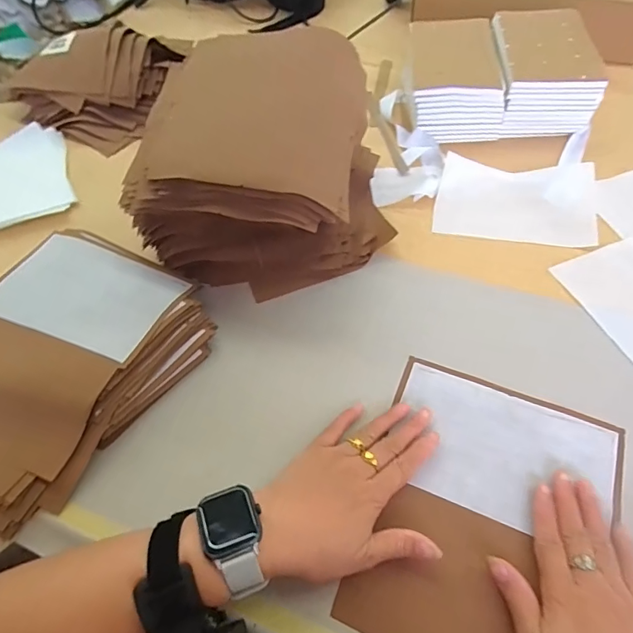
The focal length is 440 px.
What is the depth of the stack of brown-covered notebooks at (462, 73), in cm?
61.6
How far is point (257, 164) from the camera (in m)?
0.435
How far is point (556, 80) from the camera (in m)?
0.571
